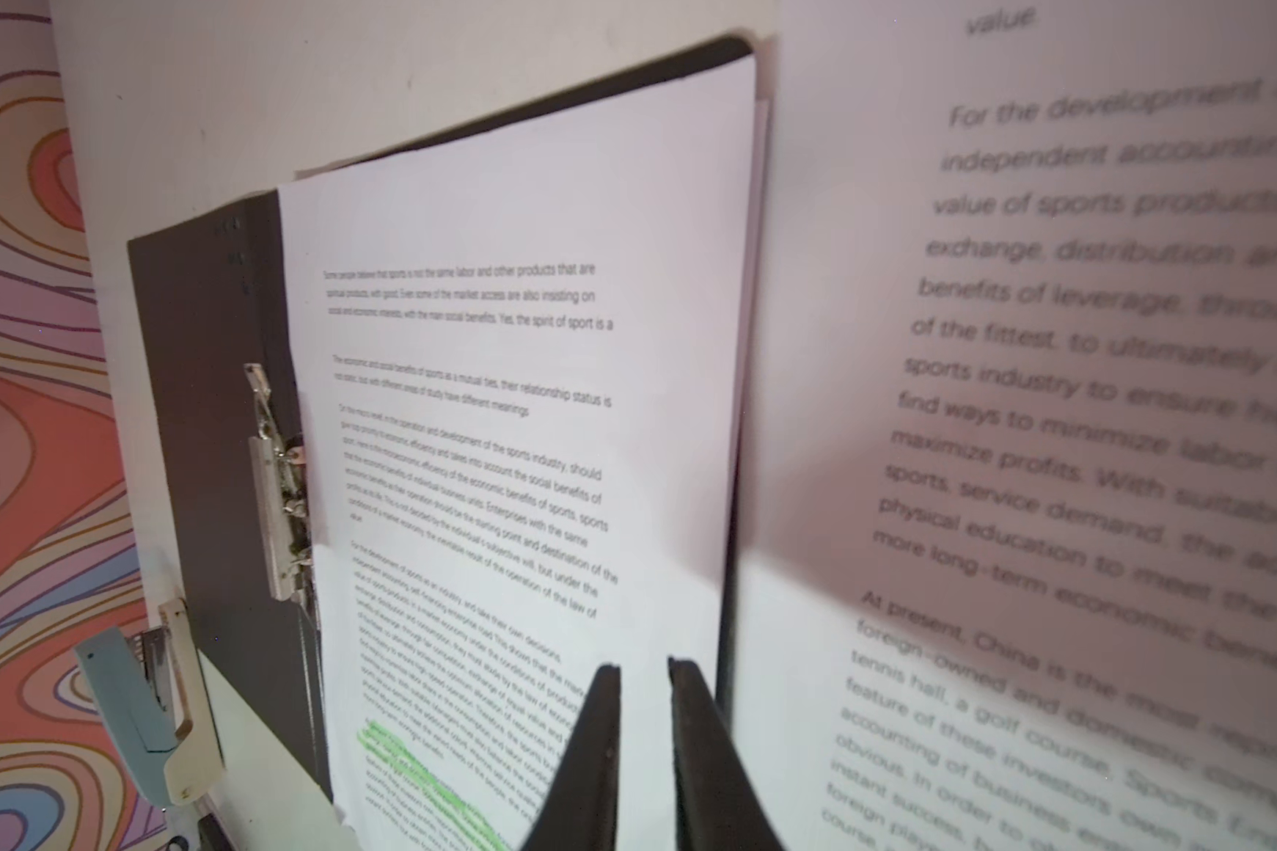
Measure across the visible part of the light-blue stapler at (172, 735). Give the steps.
Actual size: about 13.9 cm
Edges: (131, 637), (200, 799)
Apparent size = sqrt((200 - 131)^2 + (799 - 637)^2) = 176 px
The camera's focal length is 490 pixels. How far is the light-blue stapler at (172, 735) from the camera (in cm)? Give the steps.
Depth = focal length * actual size / apparent size = 490 * 13.9 / 176 = 38.7 cm
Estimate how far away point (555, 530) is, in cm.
14.6
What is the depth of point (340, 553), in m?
0.229
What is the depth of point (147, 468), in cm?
44.2
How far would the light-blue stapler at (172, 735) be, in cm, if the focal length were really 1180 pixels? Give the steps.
Depth = focal length * actual size / apparent size = 1180 * 13.9 / 176 = 93.2 cm
